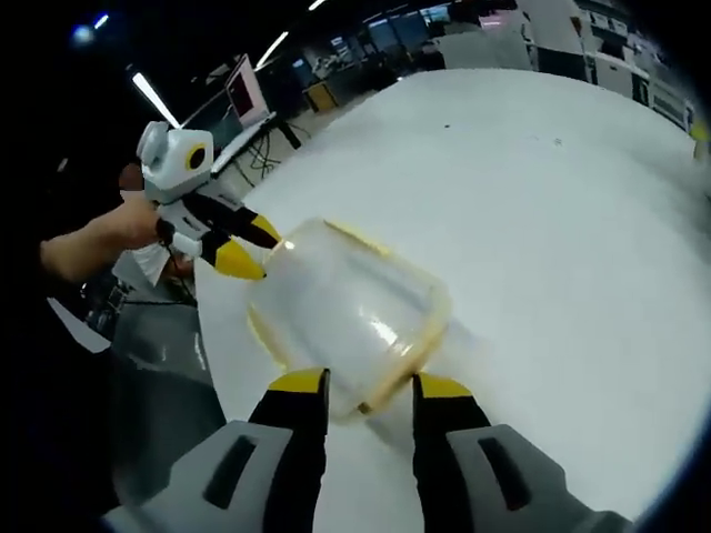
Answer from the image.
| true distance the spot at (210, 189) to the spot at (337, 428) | 280 millimetres |
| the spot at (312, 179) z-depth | 466 millimetres |
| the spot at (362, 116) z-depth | 608 millimetres |
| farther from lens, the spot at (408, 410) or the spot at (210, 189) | The spot at (210, 189) |
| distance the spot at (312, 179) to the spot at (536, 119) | 474 millimetres |
